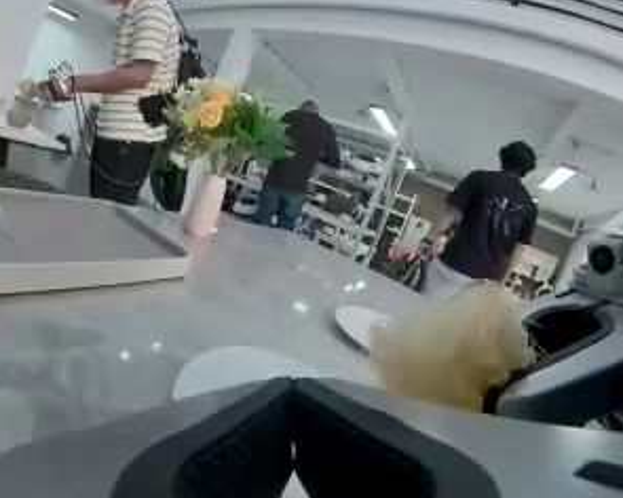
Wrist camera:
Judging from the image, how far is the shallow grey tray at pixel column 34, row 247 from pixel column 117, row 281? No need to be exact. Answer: 0.1 metres
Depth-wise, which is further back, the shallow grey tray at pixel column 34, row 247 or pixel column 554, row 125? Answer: Pixel column 554, row 125
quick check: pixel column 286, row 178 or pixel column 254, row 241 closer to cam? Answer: Pixel column 254, row 241
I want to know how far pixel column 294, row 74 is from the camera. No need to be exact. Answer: 4.5 metres
